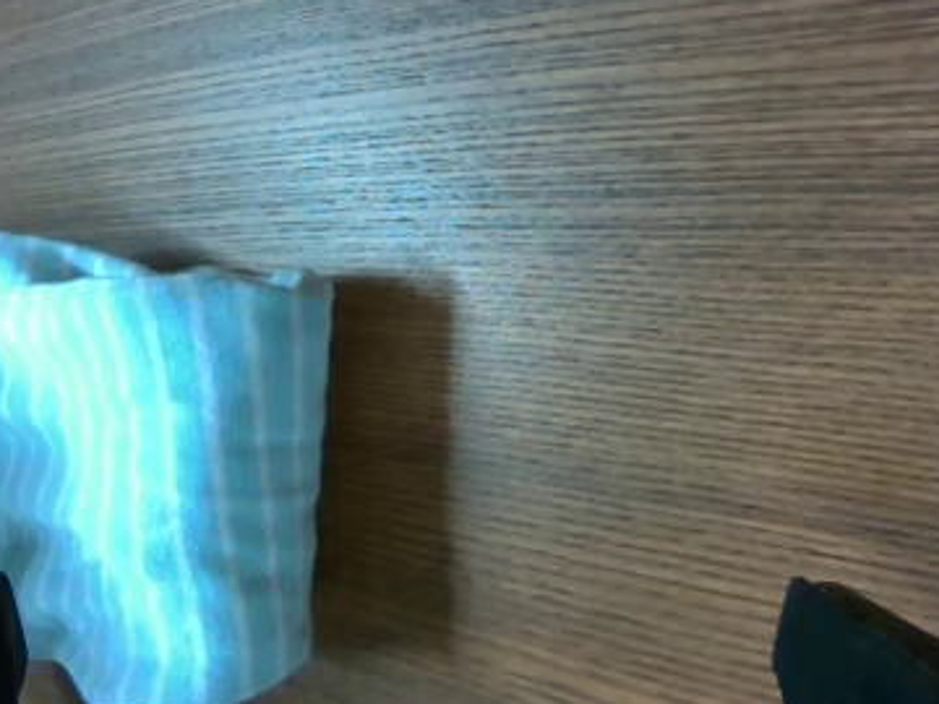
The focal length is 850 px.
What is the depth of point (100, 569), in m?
0.184
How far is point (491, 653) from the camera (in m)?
0.194
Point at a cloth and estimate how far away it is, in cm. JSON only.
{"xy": [89, 387], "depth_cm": 18.1}
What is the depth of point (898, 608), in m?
0.148
